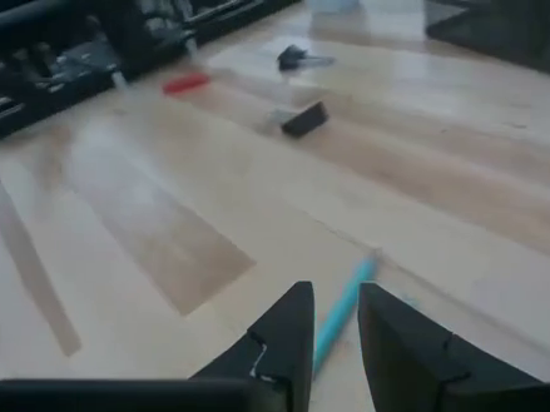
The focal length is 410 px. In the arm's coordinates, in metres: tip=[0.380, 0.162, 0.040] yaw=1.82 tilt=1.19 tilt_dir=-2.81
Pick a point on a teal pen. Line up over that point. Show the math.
Teal pen: pixel (342, 308)
Going straight down, the gripper lands at: (361, 399)
Gap right in the image ≈ -0.004 m
Gap up in the image ≈ 0.041 m
Image right, in the arm's axes = (cos(yaw), sin(yaw)) = (cos(1.82), sin(1.82)) = (-0.247, 0.969)
Image up, in the arm's axes = (-sin(yaw), cos(yaw)) = (-0.969, -0.247)
Move = gap right · image right + gap up · image up = -0.004 · (-0.247, 0.969) + 0.041 · (-0.969, -0.247) = (-0.039, -0.014) m
New position = tip + move = (0.380, 0.162) + (-0.039, -0.014) = (0.341, 0.148) m
Length of the move = √((-0.039)² + (-0.014)²) = 0.041 m
Lined up to begin with (within 0.02 m)? 0.041 ≥ 0.02, so no
